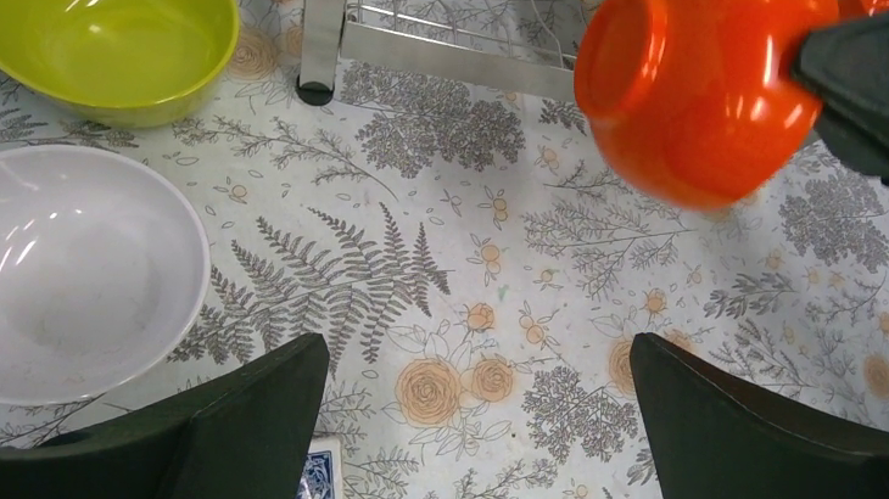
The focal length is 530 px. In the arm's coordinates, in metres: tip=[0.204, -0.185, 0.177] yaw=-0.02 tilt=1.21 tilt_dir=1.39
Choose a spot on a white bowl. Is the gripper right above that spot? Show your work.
White bowl: pixel (90, 259)
Spot straight below the gripper: (373, 386)
Gap right in the picture ≈ -0.143 m
Gap up in the picture ≈ 0.054 m
Picture right, in the arm's axes = (cos(yaw), sin(yaw)) = (cos(-0.02), sin(-0.02)) = (1.000, -0.020)
Picture up, in the arm's axes = (-sin(yaw), cos(yaw)) = (0.020, 1.000)
Move = gap right × picture right + gap up × picture up = -0.143 × (1.000, -0.020) + 0.054 × (0.020, 1.000) = (-0.142, 0.057) m
Target = tip + move = (0.204, -0.185) + (-0.142, 0.057) = (0.062, -0.128) m
Distance to move = √((-0.142)² + 0.057²) = 0.153 m
Lined up (within 0.02 m)? 0.153 ≥ 0.02, so no
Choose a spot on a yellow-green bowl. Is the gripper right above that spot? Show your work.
Yellow-green bowl: pixel (116, 41)
Spot straight below the gripper: (373, 386)
Gap right in the picture ≈ -0.156 m
Gap up in the picture ≈ 0.181 m
Picture right, in the arm's axes = (cos(yaw), sin(yaw)) = (cos(-0.02), sin(-0.02)) = (1.000, -0.020)
Picture up, in the arm's axes = (-sin(yaw), cos(yaw)) = (0.020, 1.000)
Move = gap right × picture right + gap up × picture up = -0.156 × (1.000, -0.020) + 0.181 × (0.020, 1.000) = (-0.152, 0.184) m
Target = tip + move = (0.204, -0.185) + (-0.152, 0.184) = (0.052, -0.001) m
Distance to move = √((-0.152)² + 0.184²) = 0.239 m
Lined up (within 0.02 m)? 0.239 ≥ 0.02, so no
